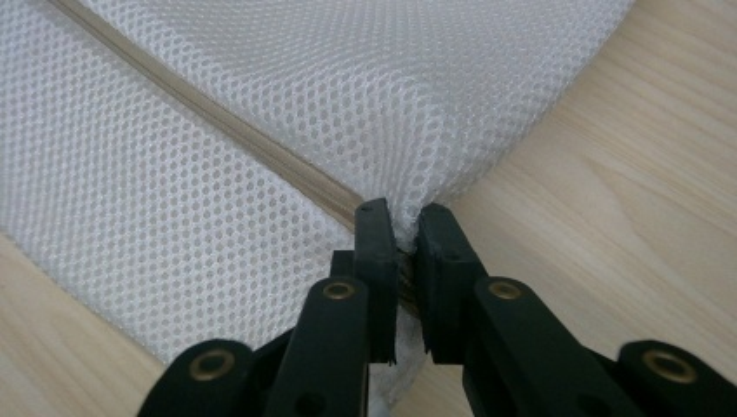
Say the depth of the point at [524, 146].
a. 0.28m
b. 0.17m
Answer: b
Say the depth of the point at [42, 337].
a. 0.16m
b. 0.10m
c. 0.06m
d. 0.04m
Answer: a
Say the depth of the point at [65, 325].
a. 0.16m
b. 0.08m
Answer: a
Say the depth of the point at [494, 84].
a. 0.13m
b. 0.26m
Answer: a
